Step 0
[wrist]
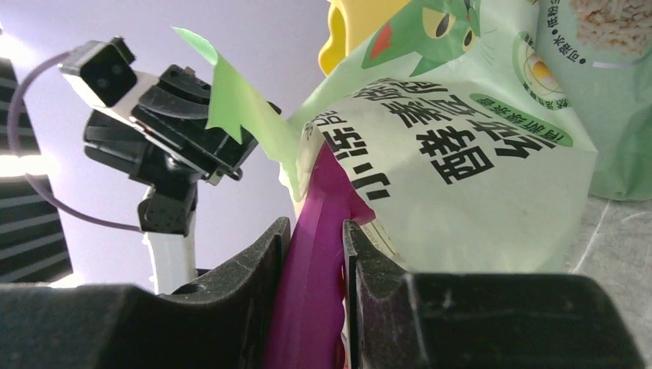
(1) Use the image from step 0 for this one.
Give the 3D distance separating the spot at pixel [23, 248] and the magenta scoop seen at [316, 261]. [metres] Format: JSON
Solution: {"result_m": 2.486}
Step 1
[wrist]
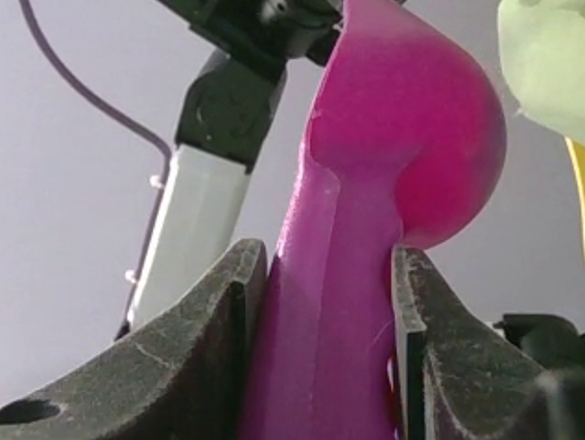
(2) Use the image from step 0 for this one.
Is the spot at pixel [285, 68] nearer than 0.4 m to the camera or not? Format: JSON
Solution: {"result": false}
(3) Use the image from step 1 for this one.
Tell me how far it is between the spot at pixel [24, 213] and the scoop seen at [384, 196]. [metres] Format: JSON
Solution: {"result_m": 0.929}
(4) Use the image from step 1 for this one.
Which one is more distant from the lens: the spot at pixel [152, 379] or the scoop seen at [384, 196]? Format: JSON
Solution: {"result": "scoop seen at [384, 196]"}
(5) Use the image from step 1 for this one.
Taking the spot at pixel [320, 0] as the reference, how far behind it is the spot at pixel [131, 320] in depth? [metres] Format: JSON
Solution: {"result_m": 0.189}
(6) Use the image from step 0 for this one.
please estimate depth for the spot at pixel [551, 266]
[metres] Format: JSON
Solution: {"result_m": 0.119}
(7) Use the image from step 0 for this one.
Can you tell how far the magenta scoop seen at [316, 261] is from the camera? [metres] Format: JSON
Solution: {"result_m": 0.114}
